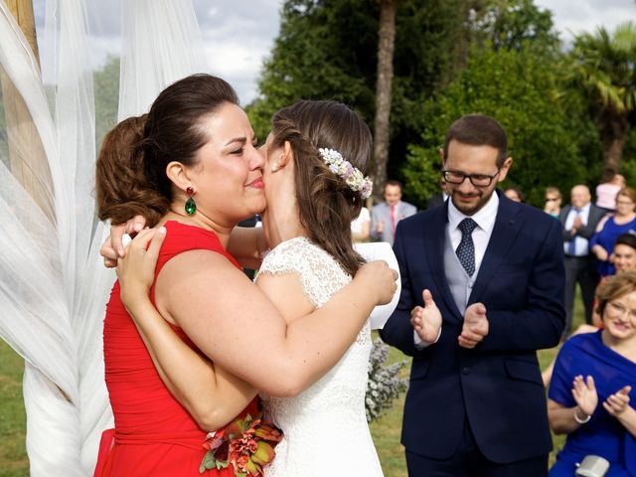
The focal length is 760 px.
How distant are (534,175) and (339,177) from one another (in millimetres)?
26819

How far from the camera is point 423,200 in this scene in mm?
29641

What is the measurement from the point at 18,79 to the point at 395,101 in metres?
28.5

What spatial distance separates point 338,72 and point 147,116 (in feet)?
93.3

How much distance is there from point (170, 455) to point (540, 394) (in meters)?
1.89

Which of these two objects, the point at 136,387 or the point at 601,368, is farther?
the point at 601,368

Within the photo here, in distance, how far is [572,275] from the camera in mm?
10633

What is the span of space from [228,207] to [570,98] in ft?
89.0

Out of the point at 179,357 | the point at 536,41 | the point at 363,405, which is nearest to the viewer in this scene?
the point at 179,357

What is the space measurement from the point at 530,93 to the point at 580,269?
18.4 m

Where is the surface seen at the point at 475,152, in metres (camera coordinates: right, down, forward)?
(0.70, -0.38, 3.38)

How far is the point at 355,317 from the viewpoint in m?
2.04

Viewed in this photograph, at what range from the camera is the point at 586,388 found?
13.1 feet

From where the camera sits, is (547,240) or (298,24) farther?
(298,24)

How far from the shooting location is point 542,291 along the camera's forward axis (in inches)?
130

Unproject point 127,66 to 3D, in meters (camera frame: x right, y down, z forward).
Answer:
(-0.74, -0.67, 2.96)

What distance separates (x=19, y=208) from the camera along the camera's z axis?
8.18ft

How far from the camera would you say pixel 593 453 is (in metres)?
4.04

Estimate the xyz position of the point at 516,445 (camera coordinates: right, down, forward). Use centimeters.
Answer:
(84, 88, 323)

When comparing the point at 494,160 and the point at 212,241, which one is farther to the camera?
the point at 494,160

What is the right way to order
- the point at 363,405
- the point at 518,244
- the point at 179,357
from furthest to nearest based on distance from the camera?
the point at 518,244, the point at 363,405, the point at 179,357

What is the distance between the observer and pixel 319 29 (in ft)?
98.8

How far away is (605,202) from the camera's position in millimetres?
11508
